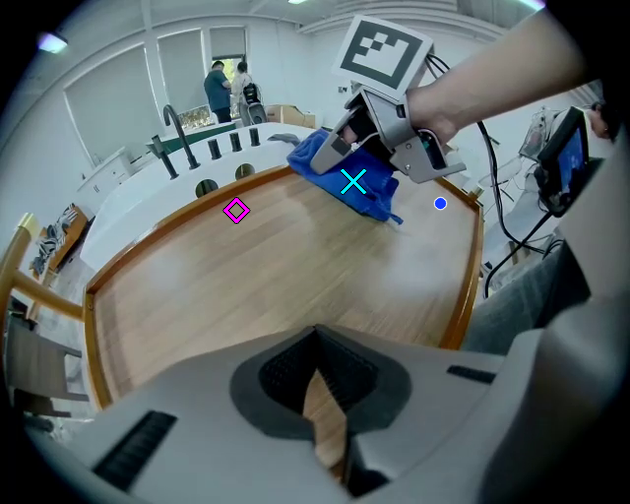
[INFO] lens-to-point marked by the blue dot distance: 22.4 cm.
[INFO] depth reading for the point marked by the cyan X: 17.1 cm.
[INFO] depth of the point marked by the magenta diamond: 16.8 cm.
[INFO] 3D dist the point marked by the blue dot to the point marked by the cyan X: 19.7 cm.
